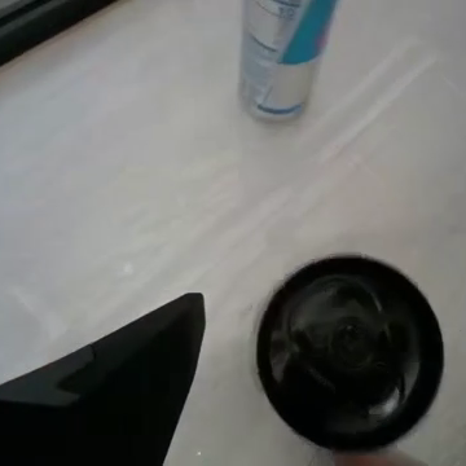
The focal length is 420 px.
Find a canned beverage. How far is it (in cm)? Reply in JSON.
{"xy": [286, 25], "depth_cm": 22.0}
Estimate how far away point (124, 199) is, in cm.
27.8
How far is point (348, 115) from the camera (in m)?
0.32
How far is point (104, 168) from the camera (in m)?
0.28
